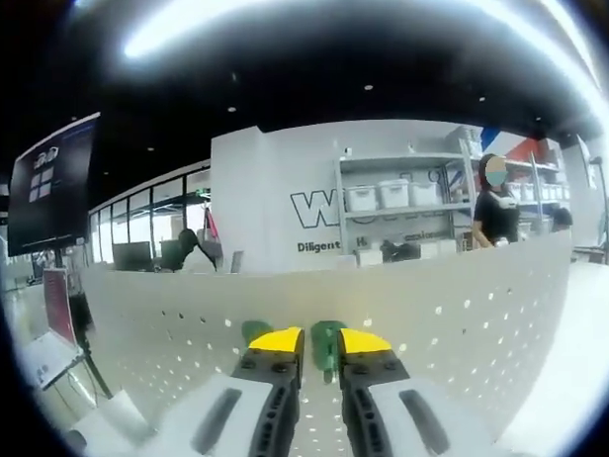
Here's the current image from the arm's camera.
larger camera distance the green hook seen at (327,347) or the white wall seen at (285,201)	white wall
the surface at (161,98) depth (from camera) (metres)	1.63
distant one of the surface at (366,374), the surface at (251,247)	surface at (251,247)
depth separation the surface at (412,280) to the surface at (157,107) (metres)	1.62
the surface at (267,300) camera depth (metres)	0.13
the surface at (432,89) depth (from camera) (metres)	1.77
